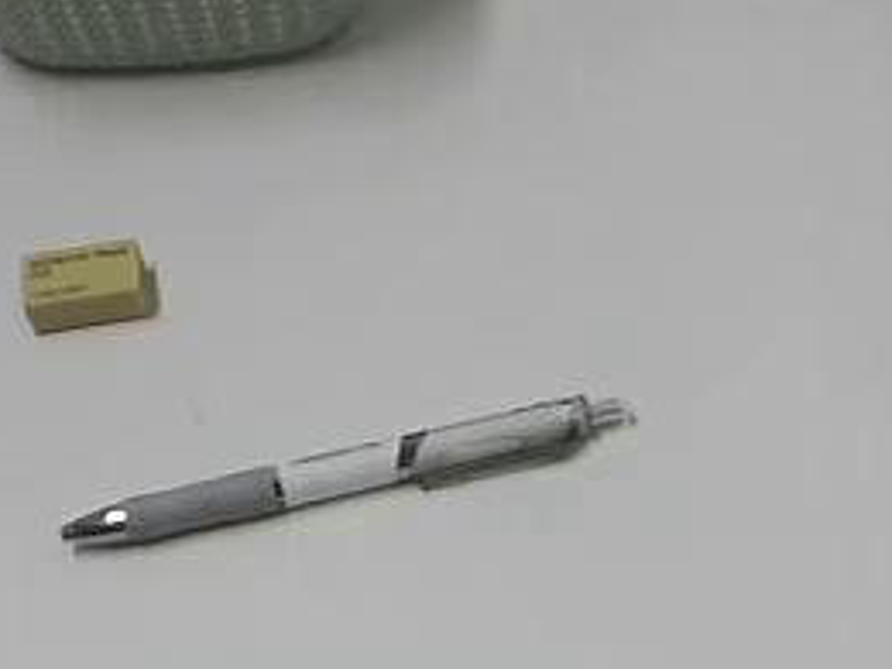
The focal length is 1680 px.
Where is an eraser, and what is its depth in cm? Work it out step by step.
Position in the image: (90, 283)
Edges: (26, 296), (152, 275)
Size in the image = sqrt((152 - 26)^2 + (296 - 275)^2) = 128 px
Actual size: about 3.4 cm
Depth = focal length * actual size / size in the image = 1680 * 3.4 / 128 = 44.6 cm
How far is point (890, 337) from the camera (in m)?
0.459
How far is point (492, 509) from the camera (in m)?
0.425
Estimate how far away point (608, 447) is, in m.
0.437
